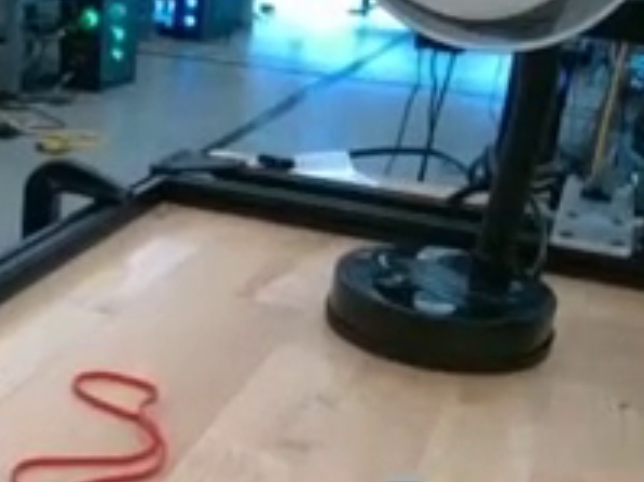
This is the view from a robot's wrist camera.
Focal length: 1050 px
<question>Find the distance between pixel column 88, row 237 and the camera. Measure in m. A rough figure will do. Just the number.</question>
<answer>0.70</answer>
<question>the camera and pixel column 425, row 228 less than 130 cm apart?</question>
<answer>yep</answer>
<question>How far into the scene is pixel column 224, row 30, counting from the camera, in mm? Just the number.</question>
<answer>5654</answer>
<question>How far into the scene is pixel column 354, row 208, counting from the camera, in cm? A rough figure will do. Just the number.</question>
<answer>79</answer>
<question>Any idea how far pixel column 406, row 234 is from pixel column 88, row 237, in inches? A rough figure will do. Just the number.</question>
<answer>9</answer>
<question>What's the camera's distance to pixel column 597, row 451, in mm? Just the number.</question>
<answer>521</answer>
